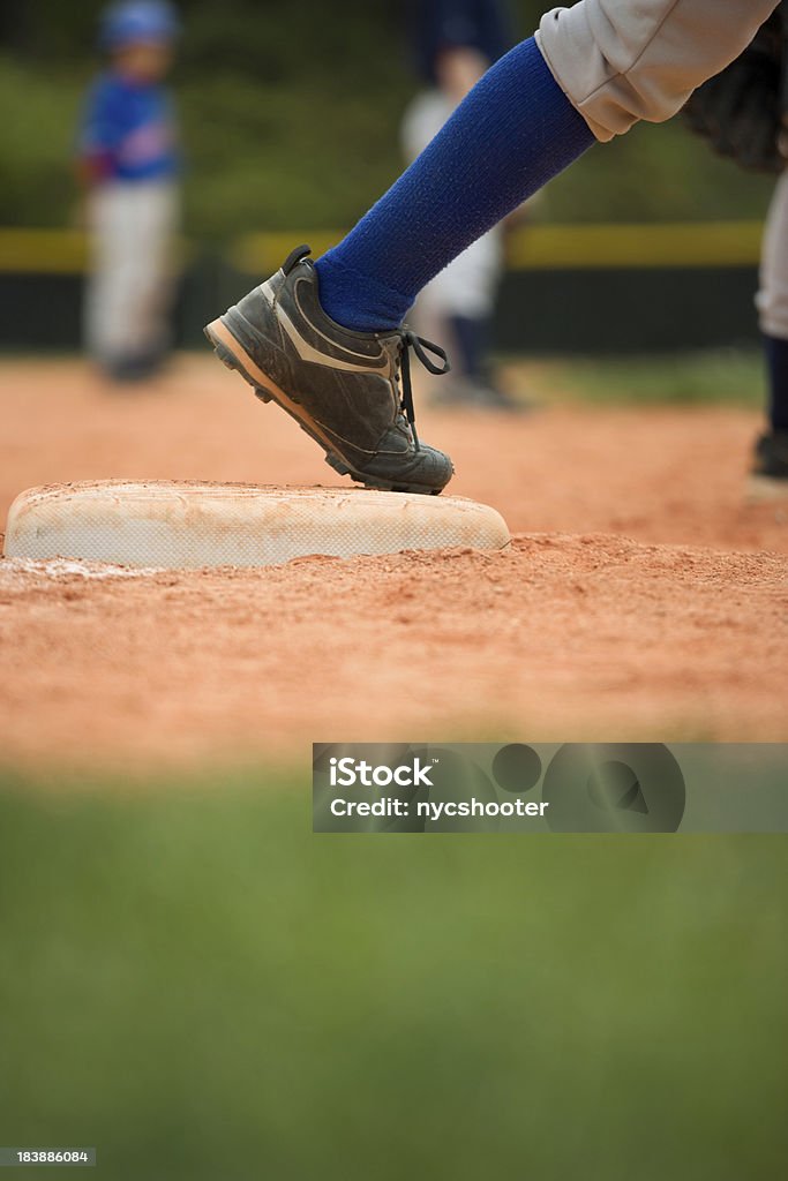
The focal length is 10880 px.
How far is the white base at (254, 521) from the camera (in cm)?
799.7
